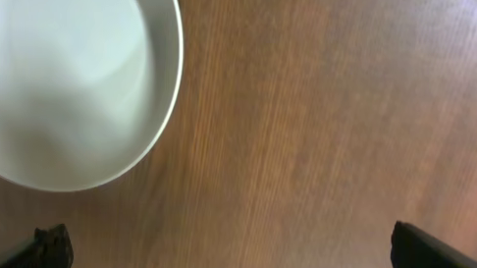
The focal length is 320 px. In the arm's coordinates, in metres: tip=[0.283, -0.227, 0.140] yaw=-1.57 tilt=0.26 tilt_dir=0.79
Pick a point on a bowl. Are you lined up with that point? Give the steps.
Bowl: at (48, 30)
Going straight down, the gripper lands at: (261, 125)
Offset right in the image ≈ -0.165 m
Offset up in the image ≈ 0.066 m
Image right, in the arm's axes = (cos(yaw), sin(yaw)) = (cos(-1.57), sin(-1.57)) = (0.001, -1.000)
Image up, in the arm's axes = (-sin(yaw), cos(yaw)) = (1.000, 0.001)
Move = offset right * image right + offset up * image up = -0.165 * (0.001, -1.000) + 0.066 * (1.000, 0.001) = (0.066, 0.165) m
New position = tip + move = (0.283, -0.227) + (0.066, 0.165) = (0.349, -0.062) m
Length of the move = sqrt(0.066^2 + 0.165^2) = 0.178 m
Lined up (within 0.02 m)? 0.178 >= 0.02, so no
